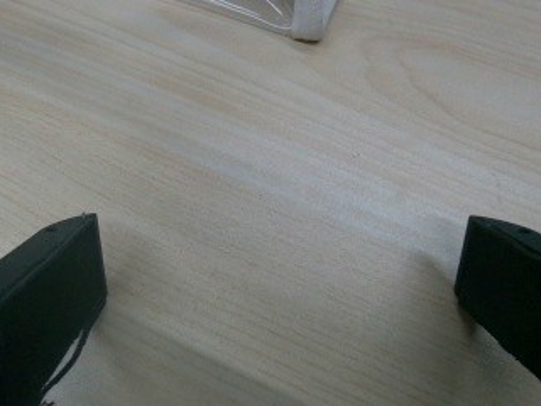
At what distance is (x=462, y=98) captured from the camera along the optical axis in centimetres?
12.5

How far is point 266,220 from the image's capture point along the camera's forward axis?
0.345 ft

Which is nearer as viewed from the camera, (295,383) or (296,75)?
(295,383)

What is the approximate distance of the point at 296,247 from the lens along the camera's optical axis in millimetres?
103

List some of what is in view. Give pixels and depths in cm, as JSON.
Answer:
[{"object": "pouch", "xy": [310, 19], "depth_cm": 13.1}]

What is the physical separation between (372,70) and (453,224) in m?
0.058

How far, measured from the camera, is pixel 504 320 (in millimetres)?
75

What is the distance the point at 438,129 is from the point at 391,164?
0.021 m

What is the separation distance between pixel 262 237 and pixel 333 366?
37 millimetres

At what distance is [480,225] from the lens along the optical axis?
0.261 ft

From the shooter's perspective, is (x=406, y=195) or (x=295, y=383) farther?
(x=406, y=195)

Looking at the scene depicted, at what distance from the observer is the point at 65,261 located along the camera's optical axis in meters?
0.066

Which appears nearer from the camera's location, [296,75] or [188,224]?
[188,224]

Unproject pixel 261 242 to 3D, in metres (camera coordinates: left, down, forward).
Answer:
(0.003, 0.011, 0.103)

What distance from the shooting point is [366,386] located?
9.1 cm

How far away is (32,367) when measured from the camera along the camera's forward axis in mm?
58

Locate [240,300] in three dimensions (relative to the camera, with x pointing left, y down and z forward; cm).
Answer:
(0.8, 2.6, 9.7)
